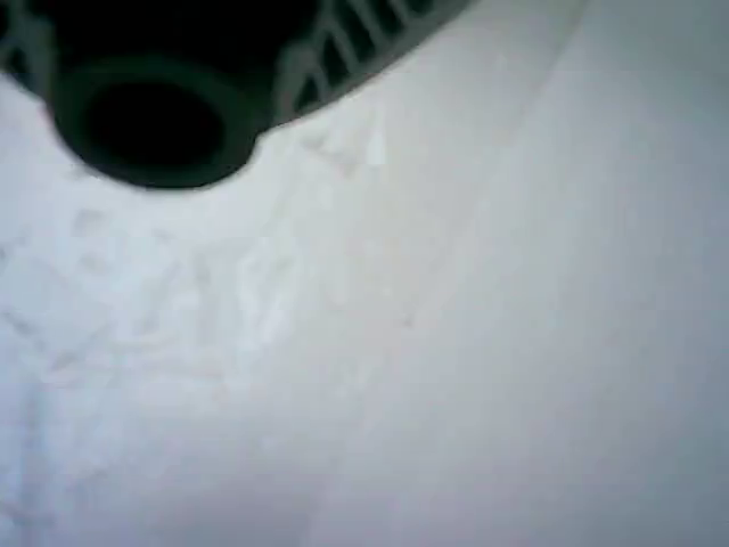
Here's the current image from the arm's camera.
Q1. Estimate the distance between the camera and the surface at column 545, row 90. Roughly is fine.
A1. 8 inches.

